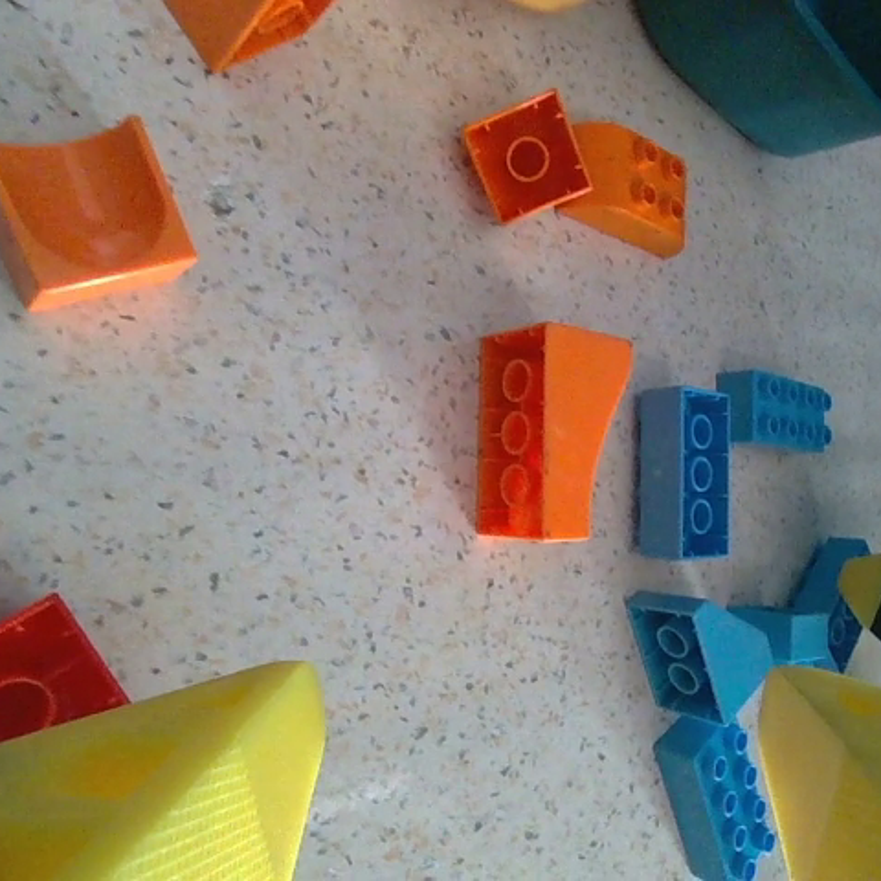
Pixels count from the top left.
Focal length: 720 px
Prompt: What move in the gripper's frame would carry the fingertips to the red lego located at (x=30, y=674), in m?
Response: Left 0.094 m; down 0.024 m; forward 0.027 m.

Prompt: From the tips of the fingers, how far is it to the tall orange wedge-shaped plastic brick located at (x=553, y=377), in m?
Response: About 0.127 m.

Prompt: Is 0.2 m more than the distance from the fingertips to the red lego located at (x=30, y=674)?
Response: Yes.

